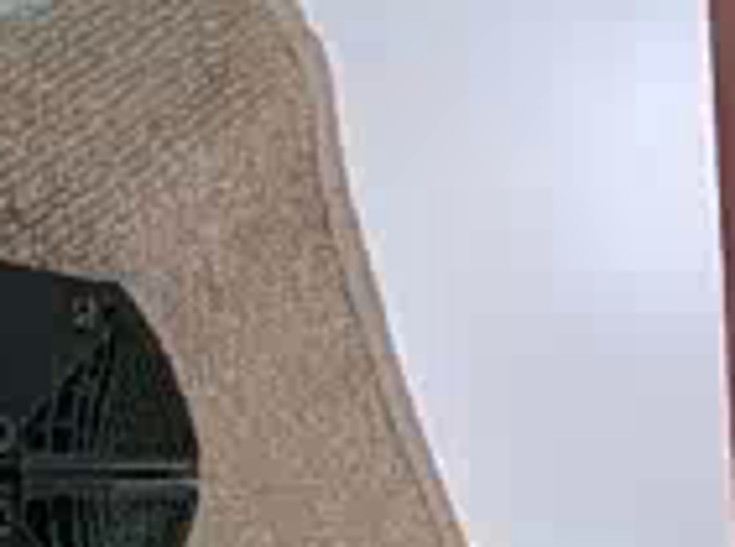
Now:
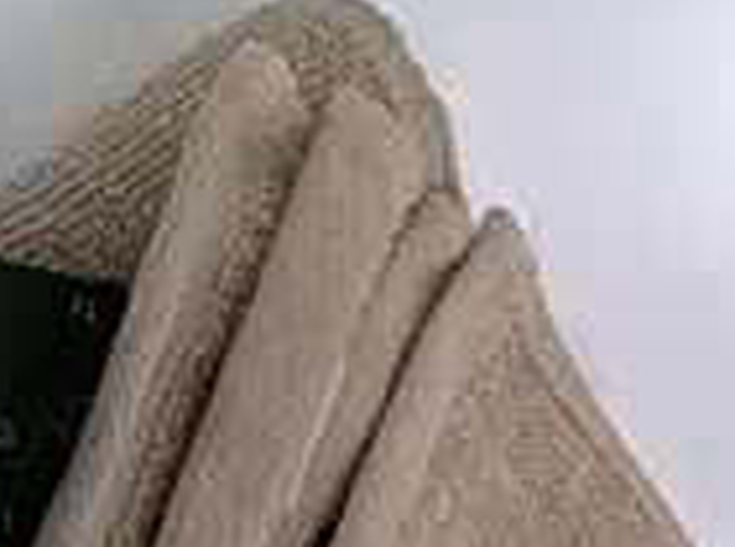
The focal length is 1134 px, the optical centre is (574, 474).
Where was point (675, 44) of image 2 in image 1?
[542, 28]
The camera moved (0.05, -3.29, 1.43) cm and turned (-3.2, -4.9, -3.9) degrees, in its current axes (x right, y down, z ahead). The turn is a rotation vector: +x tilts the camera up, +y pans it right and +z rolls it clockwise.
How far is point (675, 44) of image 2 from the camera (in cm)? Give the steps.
In image 1: (542, 28)
Lens distortion: small
Without the rotation = (542, 28) rotated by (3.2, 4.9, 3.9) degrees = (673, -46)
Shift in y = -46 - 44 = -90 px
Pixels from centre = -46 - 474 = -520 px
Depth = (focal length × move down - pixels from centre × move ahead) / shift = (1134 × (-3.29) - (-520) × 1.43) / (-90) = (-3730.86 - (-743.6)) / (-90) = -2987.26 / (-90) = 33.2 cm
